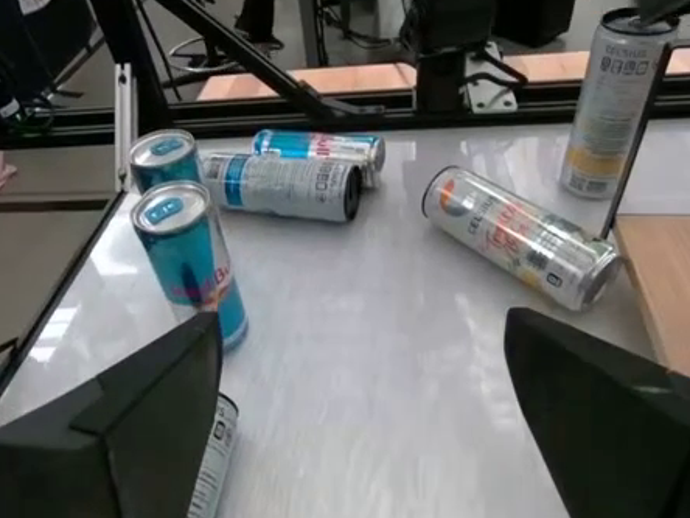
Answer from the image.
<question>If someone wrongly assumed the slim silver-and-blue canned beverage at <359, 148> and the blue-and-silver canned beverage at <173, 215> were equally far from the camera, would they overestimate or underestimate how big the slim silver-and-blue canned beverage at <359, 148> is compared with the blue-and-silver canned beverage at <173, 215>?</question>
<answer>underestimate</answer>
<question>Swiping on a touchscreen showing this image from the blue-and-silver canned beverage at <173, 215> straight over to the slim silver-and-blue canned beverage at <359, 148>, would the swipe go left or right?</question>
<answer>right</answer>
<question>If the slim silver-and-blue canned beverage at <359, 148> were pushed straight toward the blue-and-silver canned beverage at <173, 215>, which way would it move from the camera's view, right or left?</question>
<answer>left</answer>
<question>A laser rangefinder at the camera fires one pulse that strikes both the blue-and-silver canned beverage at <173, 215> and the slim silver-and-blue canned beverage at <359, 148>. Does the reflection off the blue-and-silver canned beverage at <173, 215> come back later?</question>
<answer>no</answer>
